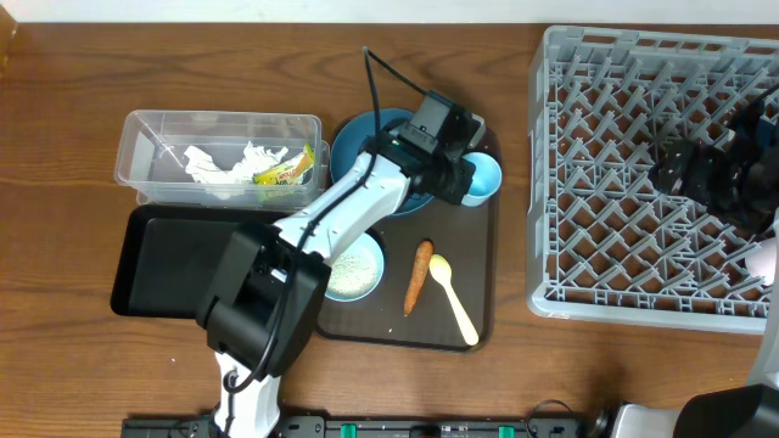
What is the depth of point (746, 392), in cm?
40.6
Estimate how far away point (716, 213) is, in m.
0.65
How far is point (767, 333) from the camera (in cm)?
45.2
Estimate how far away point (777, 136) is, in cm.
55.9
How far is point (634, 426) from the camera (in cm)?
63.7
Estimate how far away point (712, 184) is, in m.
0.63
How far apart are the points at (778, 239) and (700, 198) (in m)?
0.16
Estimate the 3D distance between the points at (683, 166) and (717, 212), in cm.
6.7
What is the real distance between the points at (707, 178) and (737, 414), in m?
0.32
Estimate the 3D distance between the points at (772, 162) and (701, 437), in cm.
25.4
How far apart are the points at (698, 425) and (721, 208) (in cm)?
28.8
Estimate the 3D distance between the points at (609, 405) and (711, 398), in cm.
29.6
